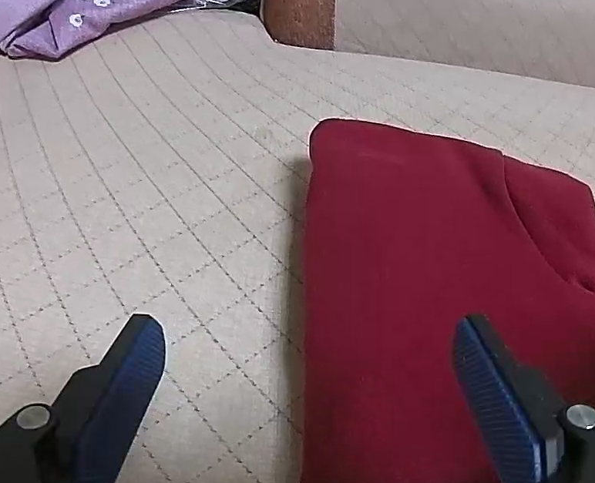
Out of the surface at (x=489, y=142) and the surface at (x=425, y=186), closest to the camera is the surface at (x=425, y=186).
From the camera's viewpoint, the farther of the surface at (x=126, y=307) and the surface at (x=371, y=304) is the surface at (x=126, y=307).
Measured in 3D, the distance from the surface at (x=371, y=304) to the surface at (x=425, y=186) is 9.2 centimeters.
Out of the surface at (x=410, y=150) and the surface at (x=492, y=215), the one further from the camera is the surface at (x=410, y=150).
The scene depth at the surface at (x=51, y=346) is 24.1 centimeters.
